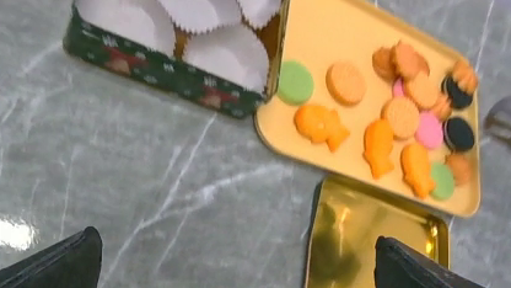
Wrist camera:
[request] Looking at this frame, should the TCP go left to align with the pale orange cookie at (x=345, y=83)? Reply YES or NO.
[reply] NO
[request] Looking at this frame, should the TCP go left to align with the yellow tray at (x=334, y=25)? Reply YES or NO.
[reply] NO
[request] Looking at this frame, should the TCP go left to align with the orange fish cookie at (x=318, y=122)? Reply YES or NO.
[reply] NO
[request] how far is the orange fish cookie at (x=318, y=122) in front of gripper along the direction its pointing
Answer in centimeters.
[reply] 26.7 centimeters
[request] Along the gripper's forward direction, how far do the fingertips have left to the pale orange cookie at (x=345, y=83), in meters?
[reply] 0.327 meters
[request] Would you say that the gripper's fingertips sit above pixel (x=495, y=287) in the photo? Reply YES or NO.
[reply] YES
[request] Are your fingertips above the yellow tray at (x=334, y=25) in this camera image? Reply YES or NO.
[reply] NO
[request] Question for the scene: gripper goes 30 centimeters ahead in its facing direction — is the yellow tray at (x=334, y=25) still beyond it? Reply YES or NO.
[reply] YES
